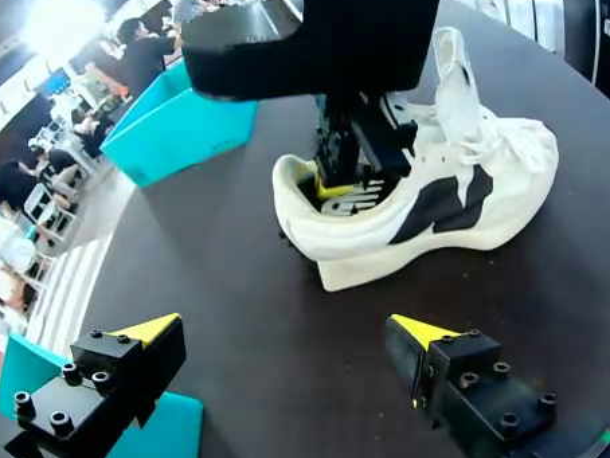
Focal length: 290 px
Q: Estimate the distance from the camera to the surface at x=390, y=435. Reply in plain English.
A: Seen from the camera, the surface at x=390, y=435 lies at a depth of 16.9 centimeters.
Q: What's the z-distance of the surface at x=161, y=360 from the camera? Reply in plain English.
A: Looking through the camera, the surface at x=161, y=360 is about 7.8 centimeters away.
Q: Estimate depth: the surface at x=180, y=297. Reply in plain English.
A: The surface at x=180, y=297 sits 33.1 centimeters from the camera.
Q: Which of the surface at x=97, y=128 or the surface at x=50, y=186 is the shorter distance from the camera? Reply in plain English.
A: Between the surface at x=97, y=128 and the surface at x=50, y=186, the lens is nearest to the surface at x=50, y=186.
